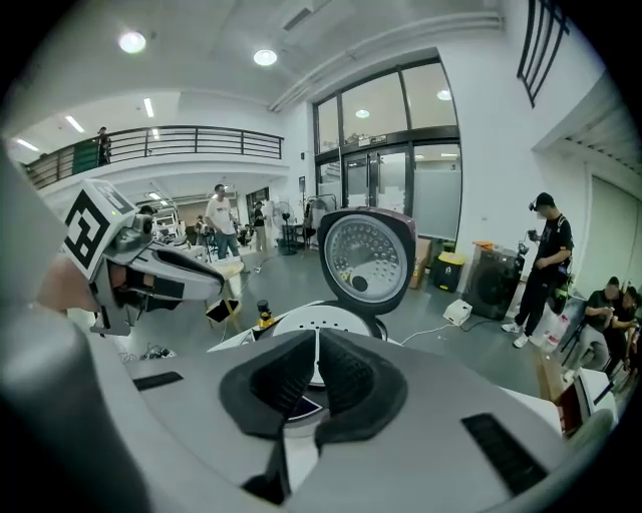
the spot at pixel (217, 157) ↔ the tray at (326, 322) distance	3.81 m
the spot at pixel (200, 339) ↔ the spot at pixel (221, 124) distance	4.53 m
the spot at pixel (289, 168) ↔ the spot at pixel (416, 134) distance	3.52 m
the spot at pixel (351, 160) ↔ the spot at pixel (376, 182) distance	0.85 m
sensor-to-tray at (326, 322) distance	0.41 m
